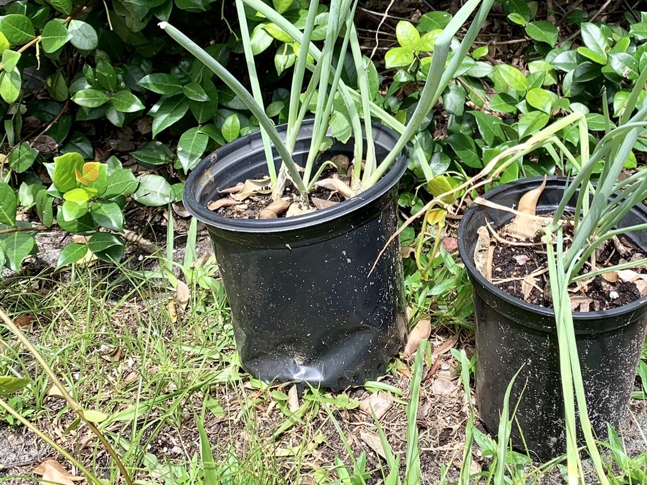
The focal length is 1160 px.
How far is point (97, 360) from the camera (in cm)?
106.7
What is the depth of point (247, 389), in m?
1.042
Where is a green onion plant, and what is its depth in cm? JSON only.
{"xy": [334, 15], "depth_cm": 94.3}
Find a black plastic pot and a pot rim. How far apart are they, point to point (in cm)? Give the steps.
Black plastic pot: pixel (536, 339), depth ≈ 92.3 cm
Pot rim: pixel (289, 220), depth ≈ 93.3 cm
Offset in the image plane ≈ 21.8 cm
Depth offset = 93.3 - 92.3 = 1.0 cm
Distance = sqrt(offset in the image plane^2 + depth offset^2) = sqrt(21.8^2 + 1.0^2) = 21.8 cm
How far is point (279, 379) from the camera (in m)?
1.039
